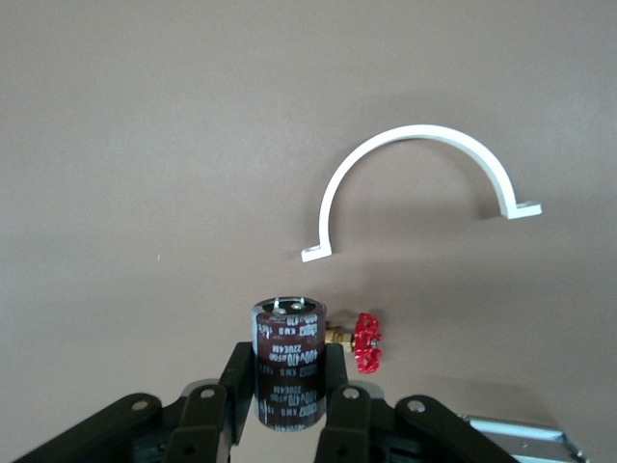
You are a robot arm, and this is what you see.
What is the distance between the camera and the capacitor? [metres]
0.14 metres
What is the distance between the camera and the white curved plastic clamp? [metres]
0.30 metres
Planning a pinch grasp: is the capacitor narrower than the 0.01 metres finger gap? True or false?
False
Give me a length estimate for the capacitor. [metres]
0.05 metres
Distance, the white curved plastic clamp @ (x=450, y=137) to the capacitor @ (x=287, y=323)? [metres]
0.23 metres
